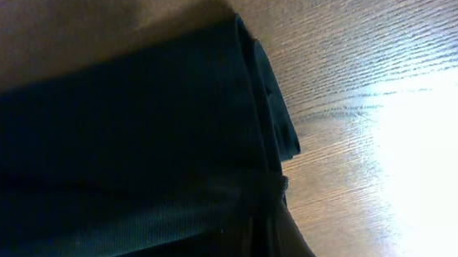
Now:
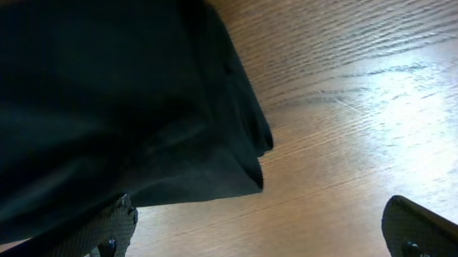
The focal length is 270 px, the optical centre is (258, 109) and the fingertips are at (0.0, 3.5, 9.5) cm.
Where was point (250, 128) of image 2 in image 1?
[282, 135]
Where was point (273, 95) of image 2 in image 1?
[304, 109]
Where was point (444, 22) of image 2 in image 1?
[446, 54]
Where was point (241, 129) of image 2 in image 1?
[276, 136]
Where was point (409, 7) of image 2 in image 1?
[416, 42]
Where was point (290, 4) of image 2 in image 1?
[320, 39]
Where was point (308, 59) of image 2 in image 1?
[333, 80]
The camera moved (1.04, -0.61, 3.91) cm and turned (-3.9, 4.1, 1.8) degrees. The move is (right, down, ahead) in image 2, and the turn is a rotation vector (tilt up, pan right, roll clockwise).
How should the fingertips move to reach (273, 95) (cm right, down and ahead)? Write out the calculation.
Same point in image 1: (304, 109)
Lens distortion: small
Corrected for the turn = (304, 109) rotated by (3.9, -4.1, -1.8) degrees = (284, 90)
Shift in x = 284 - 273 = 11 px
Pixels from centre = 284 - 258 = 26 px
Depth = (focal length * move right - pixels from centre * move ahead) / shift = (270 * 1.04 - 26 * 3.91) / 11 = (280.8 - 101.66) / 11 = 179.14 / 11 = 16.3 cm
Right of the camera = (x - centre x) * depth / focal length = (273 - 258) * 16.3 / 270 = 0.9 cm
Down from the camera = (y - centre y) * depth / focal length = (95 - 109) * 16.3 / 270 = -0.8 cm
Offset = (right, down, depth) - fingertips = (0.9, -0.8, 16.3) - (0.0, 3.5, 9.5) = (0.9, -4.3, 6.8) cm
Between the fingers? no
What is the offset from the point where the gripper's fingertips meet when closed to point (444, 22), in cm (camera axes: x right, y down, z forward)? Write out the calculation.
Same point in image 1: (446, 54)
Lens distortion: small
Corrected for the turn = (446, 54) rotated by (3.9, -4.1, -1.8) degrees = (419, 32)
Shift in x = 419 - 444 = -25 px
Pixels from centre = 419 - 258 = 161 px
Depth = (focal length * move right - pixels from centre * move ahead) / shift = (270 * 1.04 - 161 * 3.91) / (-25) = (280.8 - 629.51) / (-25) = -348.71 / (-25) = 13.9 cm
Right of the camera ≈ 9.7 cm
Down from the camera ≈ -4.6 cm
Offset = (right, down, depth) - fingertips = (9.7, -4.6, 13.9) - (0.0, 3.5, 9.5) = (9.7, -8.1, 4.4) cm
Between the fingers? no
